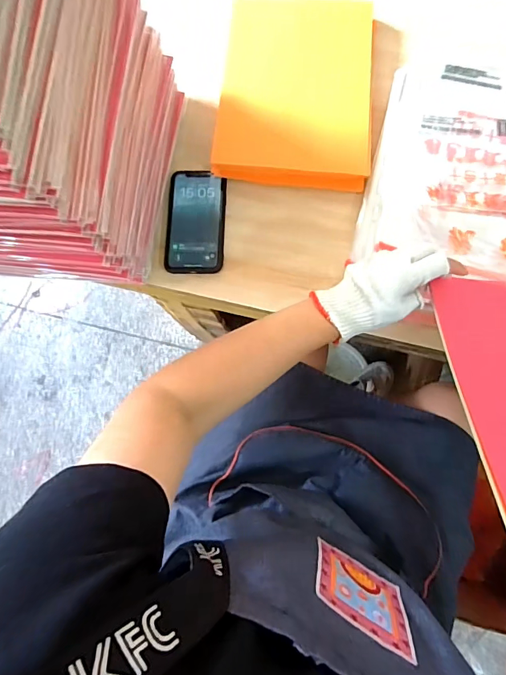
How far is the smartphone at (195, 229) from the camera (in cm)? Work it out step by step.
Edge pixels: (198, 171), (193, 274)
True size parallel to the image plane ≈ 13.9 cm
Size in pixels = √((198 - 193)² + (274 - 171)²) = 103 px
Focal length ≈ 420 px
Depth = focal length × true size / size in pixels = 420 × 13.9 / 103 = 56.7 cm
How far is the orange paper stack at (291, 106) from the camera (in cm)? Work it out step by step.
Edge pixels: (292, 0), (292, 187)
True size parallel to the image plane ≈ 27.6 cm
Size in pixels = 187 - 0 = 187 px
Depth = focal length × true size / size in pixels = 420 × 27.6 / 187 = 62.0 cm
